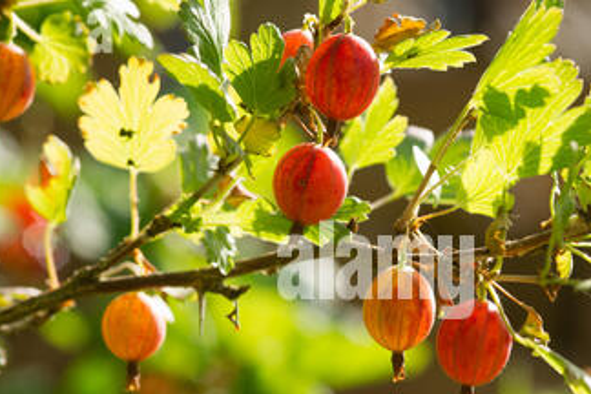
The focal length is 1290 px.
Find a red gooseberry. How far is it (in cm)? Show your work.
Location: (400, 312)
Endpoints: (394, 382), (402, 269)
Size in pixels = sqrt((402 - 394)^2 + (382 - 269)^2) = 113 px
Actual size ≈ 2.3 cm
Distance = focal length * actual size / size in pixels = 1290 * 2.3 / 113 = 26.3 cm
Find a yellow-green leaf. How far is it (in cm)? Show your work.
Location: (132, 119)
Endpoints: (106, 81), (161, 168)
Size in pixels = sqrt((161 - 106)^2 + (168 - 81)^2) = 103 px
Actual size ≈ 2.3 cm
Distance = focal length * actual size / size in pixels = 1290 * 2.3 / 103 = 28.8 cm
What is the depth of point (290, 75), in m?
0.259
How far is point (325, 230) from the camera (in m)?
0.265
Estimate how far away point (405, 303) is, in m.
0.262
